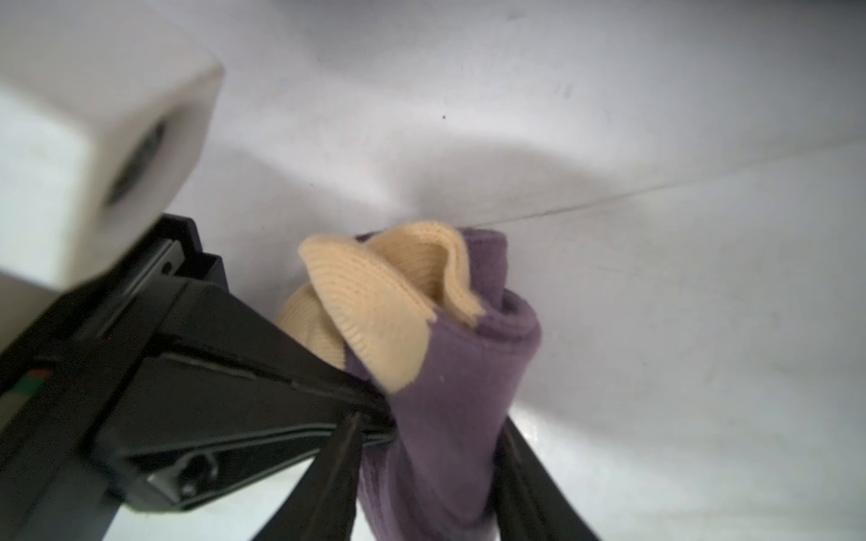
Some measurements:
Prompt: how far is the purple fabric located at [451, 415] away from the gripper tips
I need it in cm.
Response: 2.2cm.

